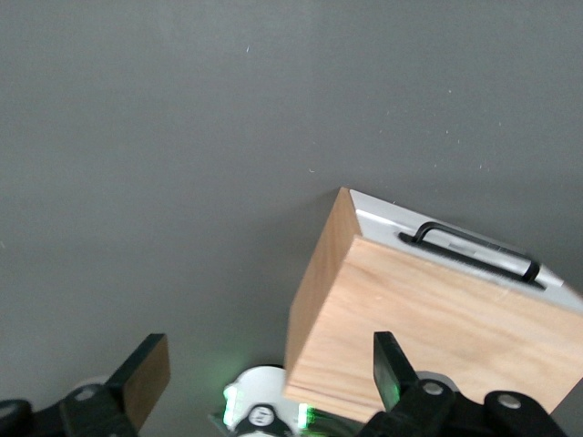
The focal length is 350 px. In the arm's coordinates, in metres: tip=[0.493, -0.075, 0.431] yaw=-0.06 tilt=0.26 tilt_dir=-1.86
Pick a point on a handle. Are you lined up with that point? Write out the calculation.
Handle: pixel (415, 240)
Spot straight below the gripper: (303, 171)
Error right in the picture ~ 0.144 m
Error up in the picture ~ -0.056 m
Picture right, in the arm's axes = (cos(yaw), sin(yaw)) = (cos(-0.06), sin(-0.06)) = (0.998, -0.060)
Picture up, in the arm's axes = (-sin(yaw), cos(yaw)) = (0.060, 0.998)
Move = error right * picture right + error up * picture up = 0.144 * (0.998, -0.060) + (-0.056) * (0.060, 0.998) = (0.140, -0.065) m
New position = tip + move = (0.493, -0.075) + (0.140, -0.065) = (0.633, -0.140) m
Distance to move = sqrt(0.140**2 + (-0.065)**2) = 0.154 m
Lined up (within 0.02 m)? 0.154 >= 0.02, so no
